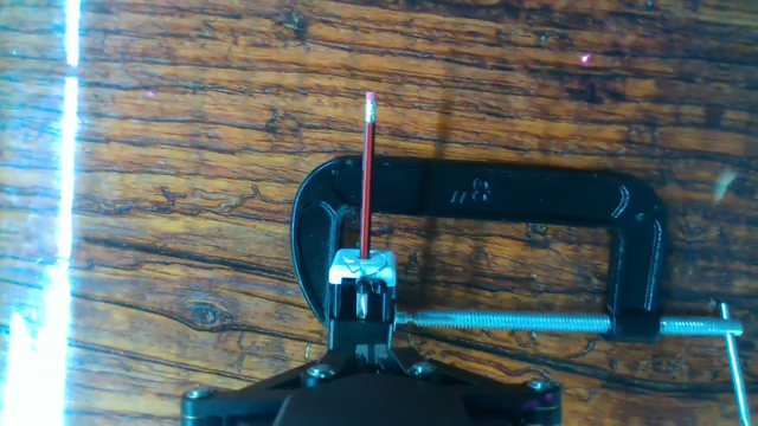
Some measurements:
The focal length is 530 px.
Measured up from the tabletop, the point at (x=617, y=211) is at 1.5 cm.
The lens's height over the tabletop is 42.9 cm.
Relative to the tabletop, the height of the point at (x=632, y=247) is 1.5 cm.
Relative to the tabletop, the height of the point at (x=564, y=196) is 1.5 cm.
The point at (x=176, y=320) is 0.0 cm above the tabletop.
